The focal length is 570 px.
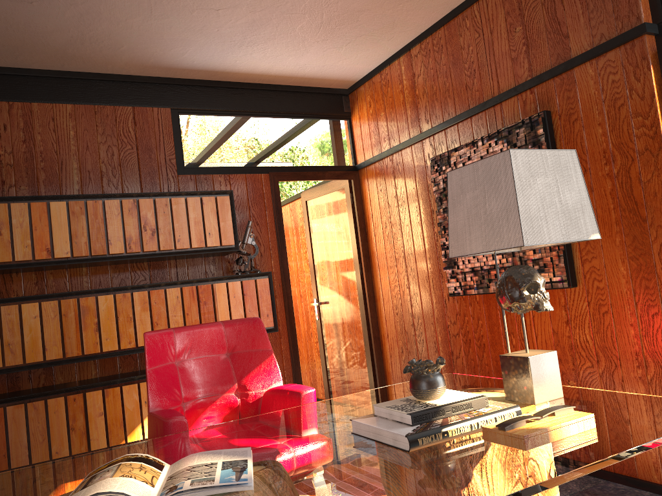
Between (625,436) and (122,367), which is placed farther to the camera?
(122,367)

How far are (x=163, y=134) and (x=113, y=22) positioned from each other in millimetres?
877

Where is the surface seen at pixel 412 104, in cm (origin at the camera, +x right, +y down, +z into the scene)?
(54, -95, 379)

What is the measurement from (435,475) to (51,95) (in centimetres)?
332

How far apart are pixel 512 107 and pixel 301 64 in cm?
152

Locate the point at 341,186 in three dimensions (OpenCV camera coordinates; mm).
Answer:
(85, -485, 4551)

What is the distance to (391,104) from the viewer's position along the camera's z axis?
13.1ft

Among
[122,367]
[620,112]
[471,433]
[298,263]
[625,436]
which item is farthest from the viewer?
[298,263]

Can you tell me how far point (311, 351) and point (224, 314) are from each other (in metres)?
2.09

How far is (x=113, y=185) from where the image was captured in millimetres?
3606

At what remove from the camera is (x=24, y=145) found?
3402mm

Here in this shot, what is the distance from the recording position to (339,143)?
14.6 ft

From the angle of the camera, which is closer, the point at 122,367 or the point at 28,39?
the point at 28,39

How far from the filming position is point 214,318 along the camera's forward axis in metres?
3.48

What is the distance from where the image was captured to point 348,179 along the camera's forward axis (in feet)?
14.5

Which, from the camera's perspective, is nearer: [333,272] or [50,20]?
[50,20]

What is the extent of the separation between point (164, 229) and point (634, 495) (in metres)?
2.75

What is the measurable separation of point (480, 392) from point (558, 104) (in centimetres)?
157

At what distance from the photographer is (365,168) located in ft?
14.3

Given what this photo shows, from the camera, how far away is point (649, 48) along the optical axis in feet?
7.80

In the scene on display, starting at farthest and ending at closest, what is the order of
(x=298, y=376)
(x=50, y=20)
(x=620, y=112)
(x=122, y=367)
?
(x=298, y=376) → (x=122, y=367) → (x=50, y=20) → (x=620, y=112)

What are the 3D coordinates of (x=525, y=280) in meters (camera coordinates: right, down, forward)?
(0.57, 0.10, 1.69)

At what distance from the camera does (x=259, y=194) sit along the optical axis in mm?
4056
